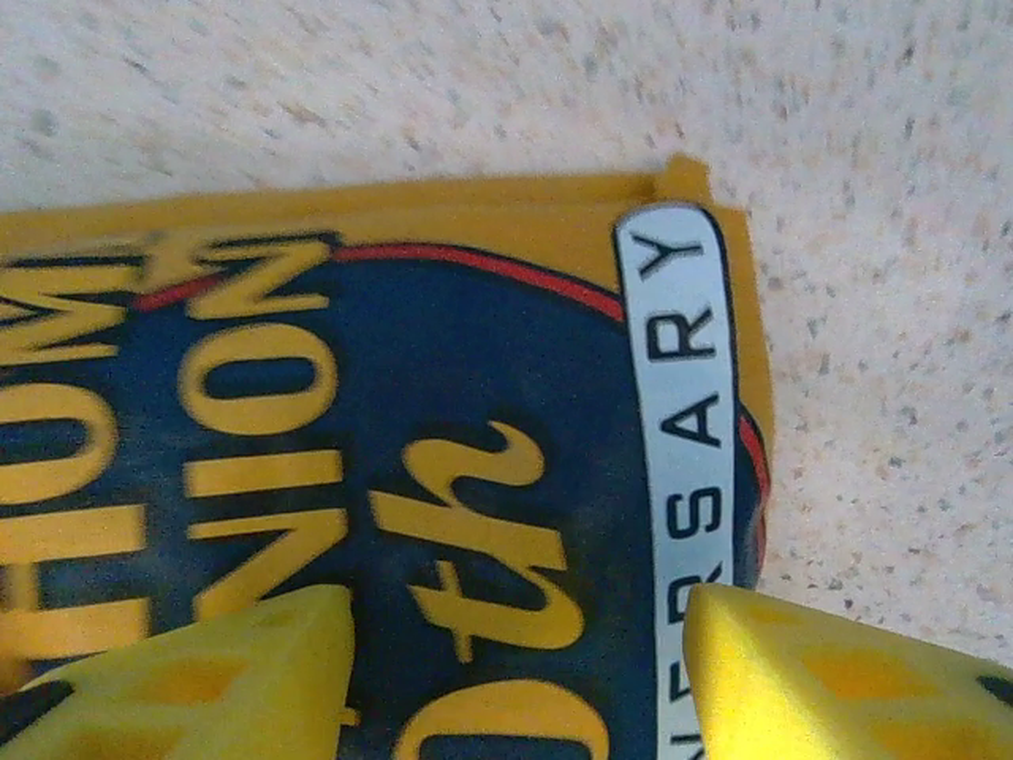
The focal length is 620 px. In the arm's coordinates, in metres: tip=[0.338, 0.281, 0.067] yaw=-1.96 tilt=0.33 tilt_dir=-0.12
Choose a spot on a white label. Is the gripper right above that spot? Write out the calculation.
White label: pixel (670, 252)
Going straight down, the gripper lands at: (520, 603)
Offset right in the image ≈ 0.024 m
Offset up in the image ≈ 0.055 m
Image right, in the arm's axes = (cos(yaw), sin(yaw)) = (cos(-1.96), sin(-1.96)) = (-0.379, -0.925)
Image up, in the arm's axes = (-sin(yaw), cos(yaw)) = (0.925, -0.379)
Move = offset right × image right + offset up × image up = 0.024 × (-0.379, -0.925) + 0.055 × (0.925, -0.379) = (0.042, -0.043) m
New position = tip + move = (0.338, 0.281) + (0.042, -0.043) = (0.380, 0.238) m
Distance to move = √(0.042² + (-0.043)²) = 0.060 m
Lined up (within 0.02 m)? 0.060 ≥ 0.02, so no
